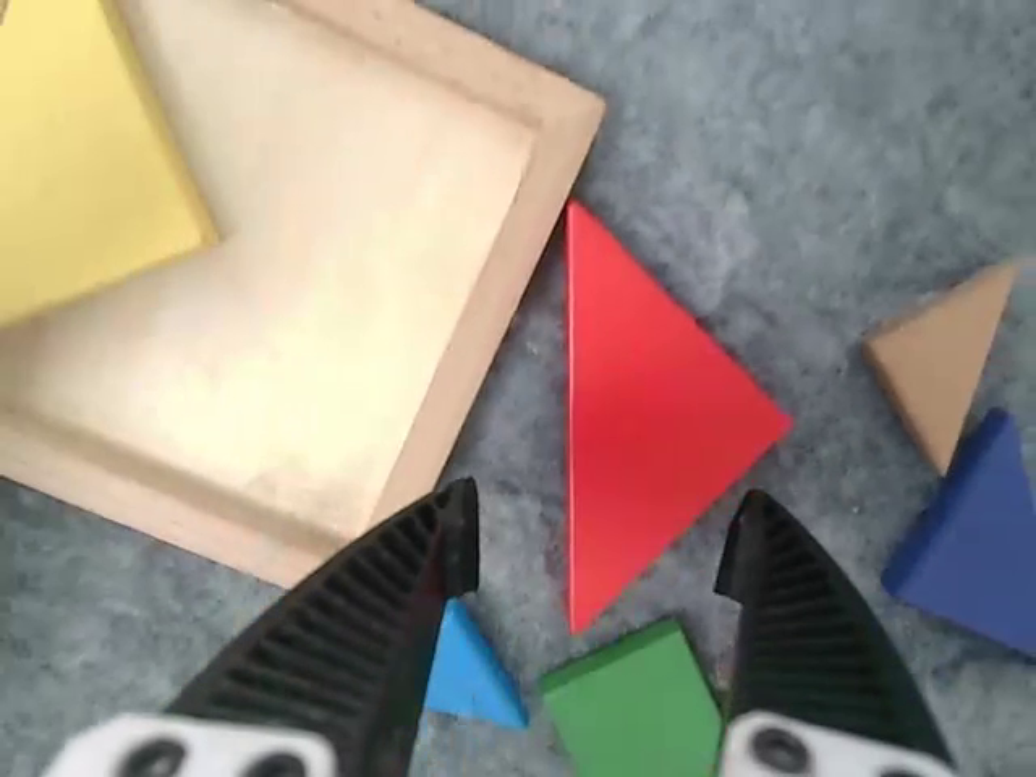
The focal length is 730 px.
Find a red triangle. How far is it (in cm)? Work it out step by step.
Position in the image: (648, 405)
Edge pixels: (568, 416), (785, 415)
Apparent size = √((785 - 568)² + (416 - 415)²) = 217 px
Actual size ≈ 4.7 cm
Depth = focal length × actual size / apparent size = 730 × 4.7 / 217 = 15.8 cm
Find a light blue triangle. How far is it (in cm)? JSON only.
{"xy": [470, 667], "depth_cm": 16.6}
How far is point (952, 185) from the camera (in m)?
0.159
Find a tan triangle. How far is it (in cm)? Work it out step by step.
Position in the image: (947, 365)
Edge pixels: (872, 331), (982, 370)
Apparent size = √((982 - 872)² + (370 - 331)²) = 117 px
Actual size ≈ 2.4 cm
Depth = focal length × actual size / apparent size = 730 × 2.4 / 117 = 15.0 cm
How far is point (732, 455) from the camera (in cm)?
15.9
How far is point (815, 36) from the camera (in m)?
0.154
